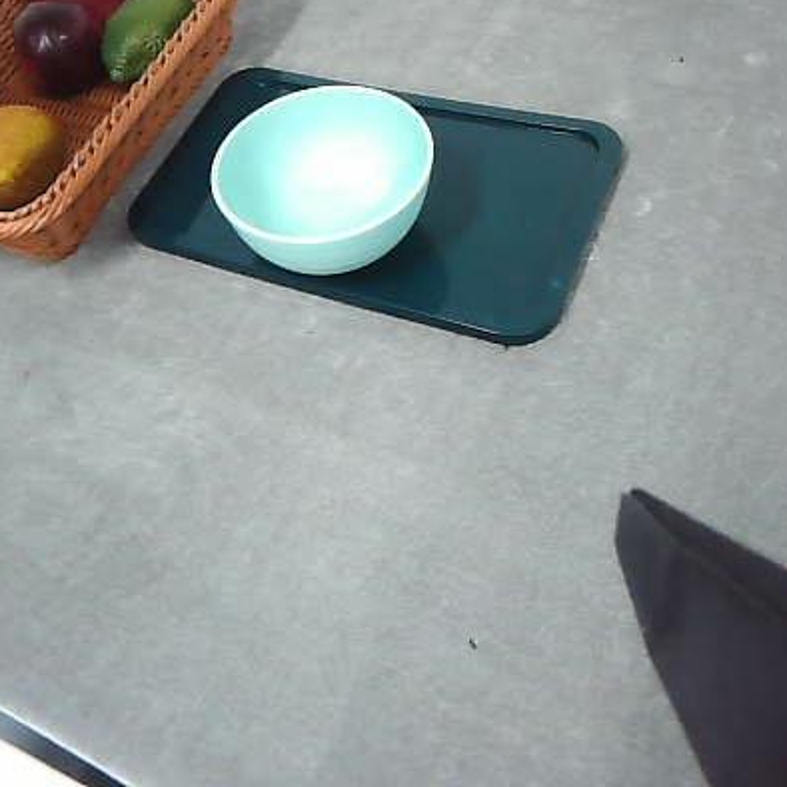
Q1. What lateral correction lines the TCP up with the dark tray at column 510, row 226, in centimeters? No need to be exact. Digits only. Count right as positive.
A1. +12

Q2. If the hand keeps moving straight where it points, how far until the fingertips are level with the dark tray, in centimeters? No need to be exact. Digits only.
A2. 38

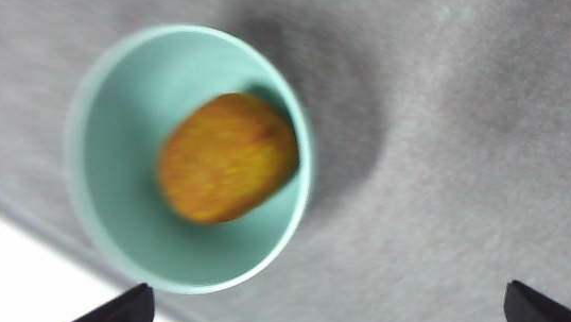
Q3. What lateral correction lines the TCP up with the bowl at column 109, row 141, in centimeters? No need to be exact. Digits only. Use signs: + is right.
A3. -11

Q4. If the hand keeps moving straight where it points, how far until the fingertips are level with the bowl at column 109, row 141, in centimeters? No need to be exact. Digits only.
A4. 13

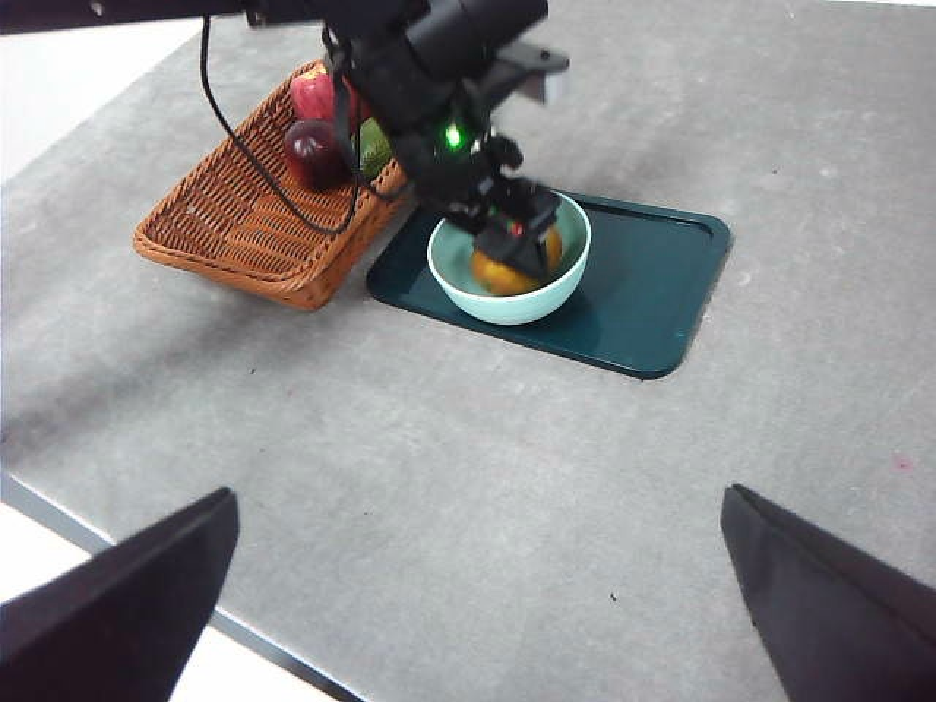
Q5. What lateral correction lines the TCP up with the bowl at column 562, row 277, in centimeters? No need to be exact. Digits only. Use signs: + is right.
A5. +6

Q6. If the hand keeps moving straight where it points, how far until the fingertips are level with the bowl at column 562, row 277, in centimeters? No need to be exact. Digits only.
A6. 34

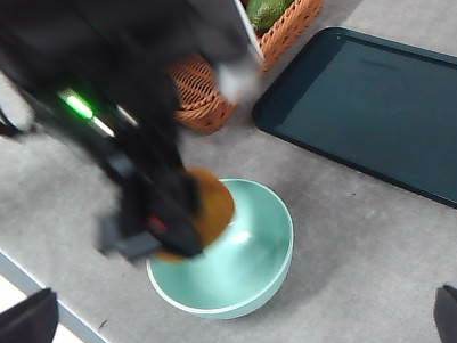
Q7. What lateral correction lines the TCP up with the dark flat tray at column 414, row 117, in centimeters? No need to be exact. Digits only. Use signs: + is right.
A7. +16

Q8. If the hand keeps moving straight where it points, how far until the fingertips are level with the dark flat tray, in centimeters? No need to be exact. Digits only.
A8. 38

